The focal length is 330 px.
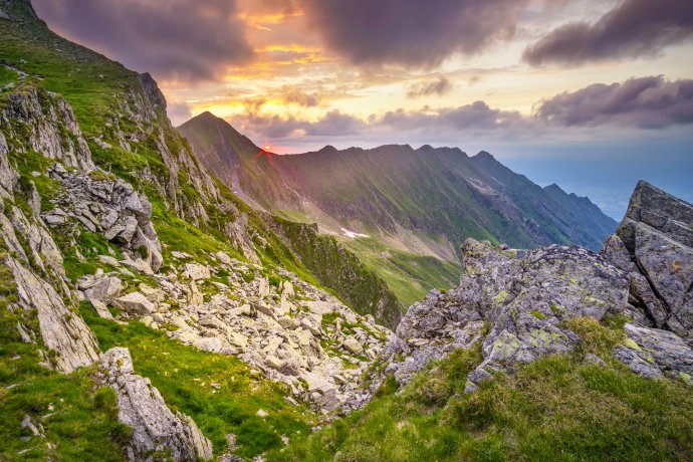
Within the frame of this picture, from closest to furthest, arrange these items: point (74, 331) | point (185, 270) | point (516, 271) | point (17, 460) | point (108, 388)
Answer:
point (17, 460) < point (108, 388) < point (74, 331) < point (516, 271) < point (185, 270)

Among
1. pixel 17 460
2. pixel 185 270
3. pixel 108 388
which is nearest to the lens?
pixel 17 460

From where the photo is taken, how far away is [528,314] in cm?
1603

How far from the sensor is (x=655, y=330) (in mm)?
15102

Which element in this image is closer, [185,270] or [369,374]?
[369,374]

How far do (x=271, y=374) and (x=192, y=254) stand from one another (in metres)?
26.6

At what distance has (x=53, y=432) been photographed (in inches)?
472

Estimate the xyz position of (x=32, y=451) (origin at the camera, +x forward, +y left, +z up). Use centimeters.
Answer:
(1091, 1026, -720)

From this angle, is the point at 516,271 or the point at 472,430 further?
the point at 516,271

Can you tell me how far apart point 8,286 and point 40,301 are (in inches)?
84.2

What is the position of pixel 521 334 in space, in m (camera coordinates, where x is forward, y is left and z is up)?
(15.34, -8.05, -4.77)

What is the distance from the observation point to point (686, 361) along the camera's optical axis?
13062 mm

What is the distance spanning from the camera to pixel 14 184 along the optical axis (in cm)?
2570

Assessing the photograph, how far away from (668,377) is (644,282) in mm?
6994

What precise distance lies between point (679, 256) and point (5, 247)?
35.5 metres

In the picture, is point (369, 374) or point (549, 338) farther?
point (369, 374)

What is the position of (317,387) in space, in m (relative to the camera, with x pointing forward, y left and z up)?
(27.81, 2.38, -13.00)

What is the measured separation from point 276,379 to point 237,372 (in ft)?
10.8

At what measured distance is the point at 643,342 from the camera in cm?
1433

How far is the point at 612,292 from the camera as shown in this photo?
54.3 feet

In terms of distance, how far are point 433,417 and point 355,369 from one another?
24743 millimetres

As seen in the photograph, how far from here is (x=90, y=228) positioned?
3222 cm

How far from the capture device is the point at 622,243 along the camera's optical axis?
20.2 meters
